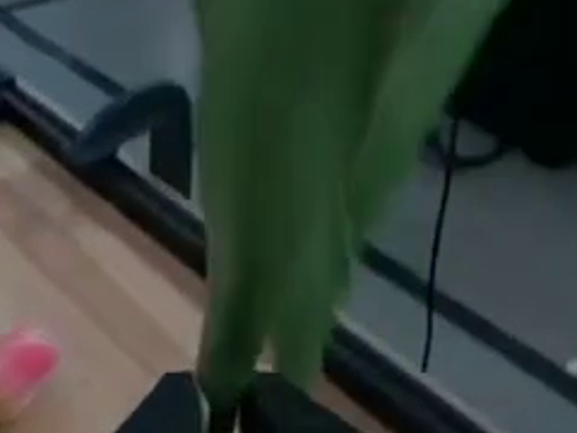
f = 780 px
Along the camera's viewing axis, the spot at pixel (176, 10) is 2795 mm out.
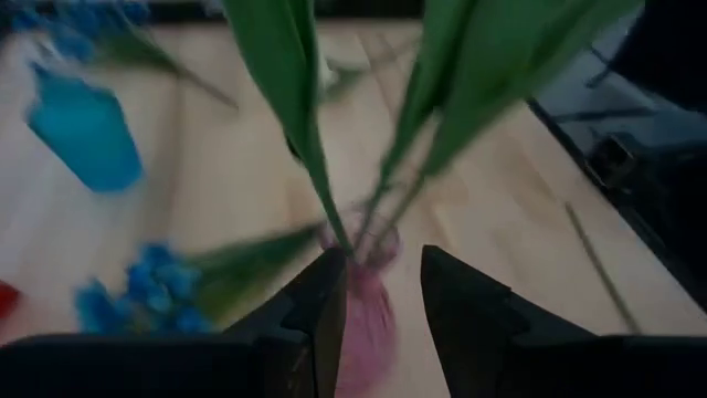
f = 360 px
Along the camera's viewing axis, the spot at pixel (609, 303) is 307 mm out.
